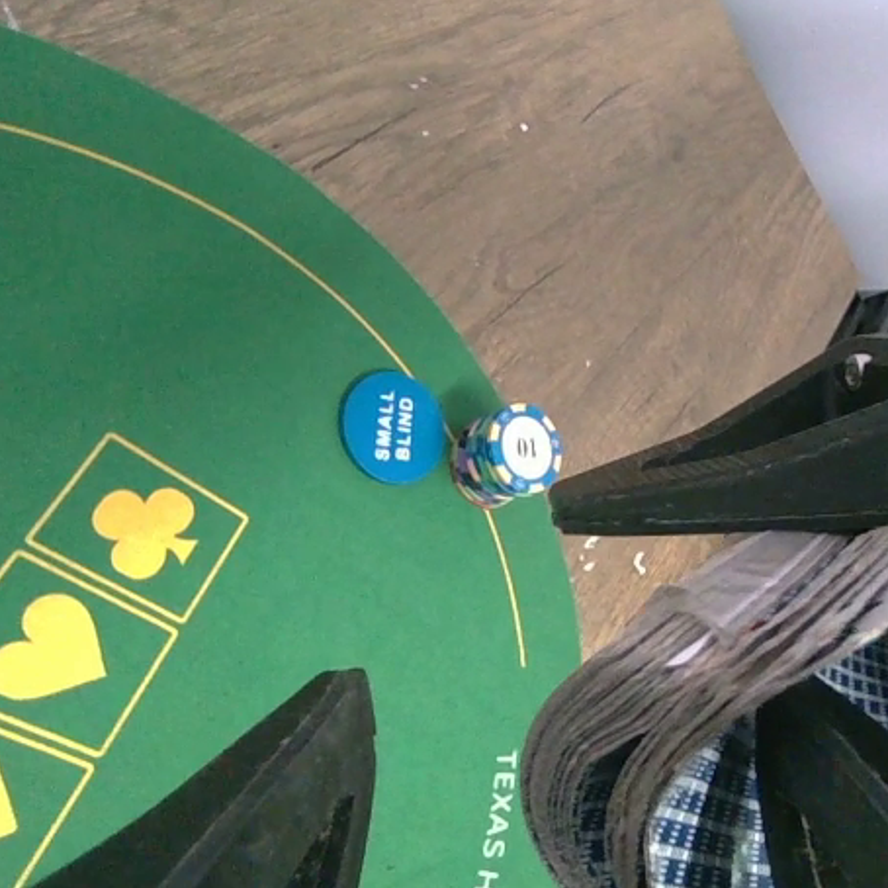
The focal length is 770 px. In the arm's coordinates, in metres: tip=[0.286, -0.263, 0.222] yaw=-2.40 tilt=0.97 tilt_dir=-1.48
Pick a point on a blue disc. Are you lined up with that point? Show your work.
Blue disc: pixel (392, 431)
Spot straight below the gripper: (564, 712)
Error right in the picture ~ 0.086 m, after correcting for the viewing angle (in raw pixels, the point is left of the landing spot)
Error up in the picture ~ 0.099 m
Picture right, in the arm's axes = (cos(yaw), sin(yaw)) = (cos(-2.40), sin(-2.40)) = (-0.737, -0.675)
Picture up, in the arm's axes = (-sin(yaw), cos(yaw)) = (0.675, -0.737)
Move = error right * picture right + error up * picture up = 0.086 * (-0.737, -0.675) + 0.099 * (0.675, -0.737) = (0.003, -0.131) m
Target = tip + move = (0.286, -0.263) + (0.003, -0.131) = (0.289, -0.394) m
Length of the move = sqrt(0.003**2 + (-0.131)**2) = 0.131 m
Lined up (within 0.02 m)? 0.131 >= 0.02, so no
